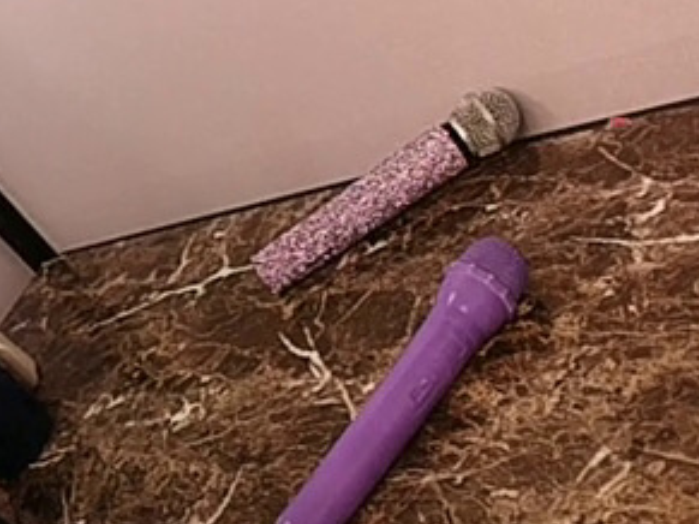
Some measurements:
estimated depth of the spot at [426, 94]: 66.2cm.
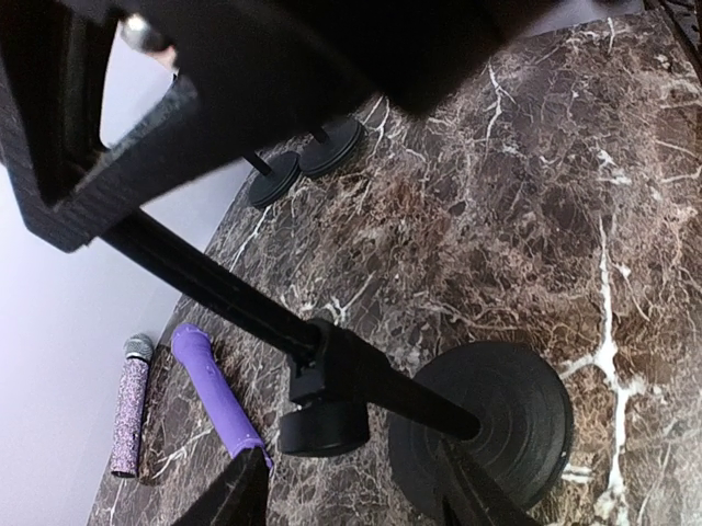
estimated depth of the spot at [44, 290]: 44.6cm.
